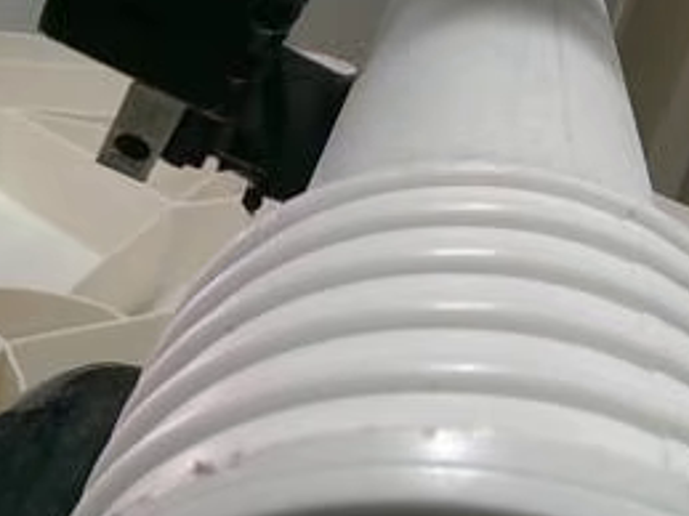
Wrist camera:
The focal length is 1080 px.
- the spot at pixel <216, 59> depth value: 12 cm
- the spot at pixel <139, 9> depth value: 11 cm
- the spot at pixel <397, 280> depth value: 6 cm
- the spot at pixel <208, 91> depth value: 12 cm
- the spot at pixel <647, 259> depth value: 6 cm
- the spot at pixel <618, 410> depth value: 5 cm
